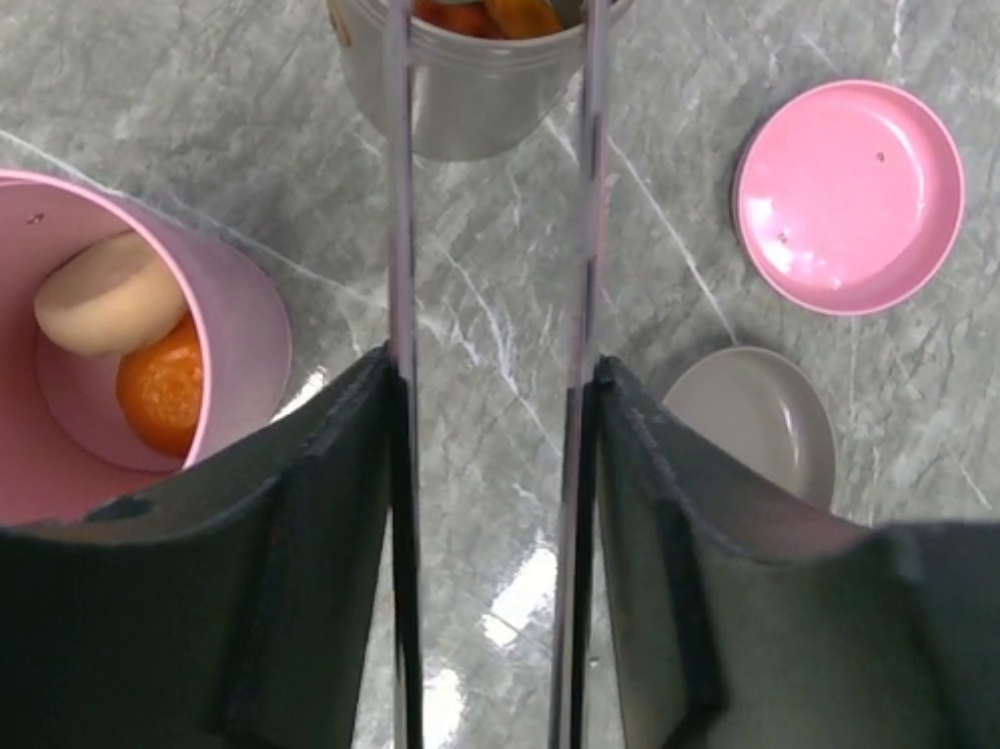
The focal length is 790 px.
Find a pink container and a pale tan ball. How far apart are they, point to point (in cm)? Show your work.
Pink container: at (11, 371), depth ≈ 30.7 cm
Pale tan ball: at (107, 293), depth ≈ 29.0 cm
Offset in the image plane ≈ 5.7 cm
Depth offset = 30.7 - 29.0 = 1.7 cm
Straight-line distance = sqrt(offset in the image plane^2 + depth offset^2) = sqrt(5.7^2 + 1.7^2) = 5.9 cm
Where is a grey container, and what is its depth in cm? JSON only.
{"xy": [493, 91], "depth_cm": 24.8}
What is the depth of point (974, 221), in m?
0.420
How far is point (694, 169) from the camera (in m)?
0.393
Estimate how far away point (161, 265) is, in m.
0.298
